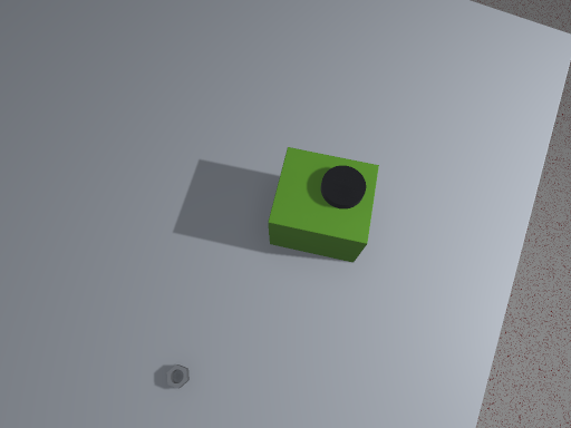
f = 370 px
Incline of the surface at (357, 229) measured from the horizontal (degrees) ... 0
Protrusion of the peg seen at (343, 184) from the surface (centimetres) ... 1.0
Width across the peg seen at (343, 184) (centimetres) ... 4.5
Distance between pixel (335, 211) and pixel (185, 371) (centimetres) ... 21.9
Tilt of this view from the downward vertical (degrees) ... 22
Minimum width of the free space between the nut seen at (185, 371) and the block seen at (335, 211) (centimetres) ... 15.6
